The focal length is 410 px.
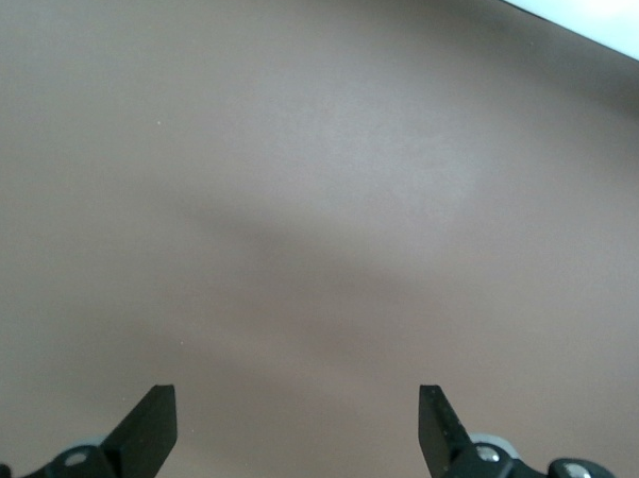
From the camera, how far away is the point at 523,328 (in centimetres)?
52.1

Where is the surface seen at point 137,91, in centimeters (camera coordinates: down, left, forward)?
(-18.1, 22.4, 50.6)

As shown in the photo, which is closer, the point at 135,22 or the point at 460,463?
the point at 460,463

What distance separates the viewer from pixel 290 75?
0.493 m

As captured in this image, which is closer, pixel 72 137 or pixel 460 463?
pixel 460 463

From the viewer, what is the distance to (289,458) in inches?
22.05

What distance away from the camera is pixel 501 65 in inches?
18.84

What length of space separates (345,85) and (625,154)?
0.347m

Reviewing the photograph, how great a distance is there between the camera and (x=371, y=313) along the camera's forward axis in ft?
1.733

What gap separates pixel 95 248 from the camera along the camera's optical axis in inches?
21.12

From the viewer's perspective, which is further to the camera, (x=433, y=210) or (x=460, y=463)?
(x=433, y=210)

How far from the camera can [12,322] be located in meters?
0.555

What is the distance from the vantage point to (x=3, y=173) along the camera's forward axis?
0.529 meters

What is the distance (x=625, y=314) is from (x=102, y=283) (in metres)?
0.674

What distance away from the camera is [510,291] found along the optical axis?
20.30 inches

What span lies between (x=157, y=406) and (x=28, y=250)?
52.3cm

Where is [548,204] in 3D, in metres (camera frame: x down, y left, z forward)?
(-0.042, -0.280, 0.499)

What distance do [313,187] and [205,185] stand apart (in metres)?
0.135

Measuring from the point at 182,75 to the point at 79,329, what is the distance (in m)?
0.360

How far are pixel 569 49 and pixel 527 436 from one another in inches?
19.22

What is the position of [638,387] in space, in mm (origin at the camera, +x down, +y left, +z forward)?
(192, -412, 524)
